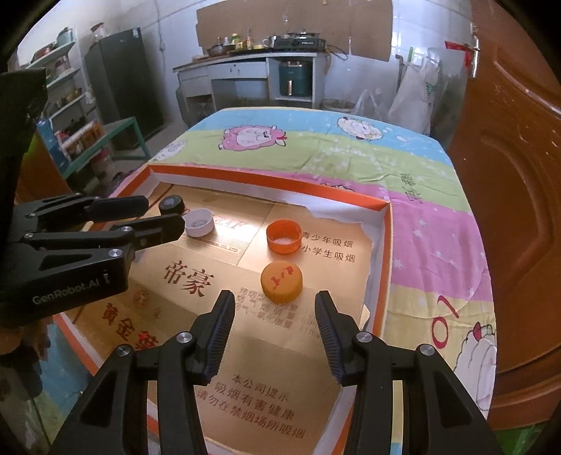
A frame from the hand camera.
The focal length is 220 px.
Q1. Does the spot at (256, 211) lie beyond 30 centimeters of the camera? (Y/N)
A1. N.

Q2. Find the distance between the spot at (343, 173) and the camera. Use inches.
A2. 10.1

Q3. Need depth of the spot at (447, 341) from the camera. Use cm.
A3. 12.2

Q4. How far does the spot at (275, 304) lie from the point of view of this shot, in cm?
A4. 15.1

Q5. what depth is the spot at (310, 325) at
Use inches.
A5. 5.5

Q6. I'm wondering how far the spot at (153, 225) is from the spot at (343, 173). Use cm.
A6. 22.6

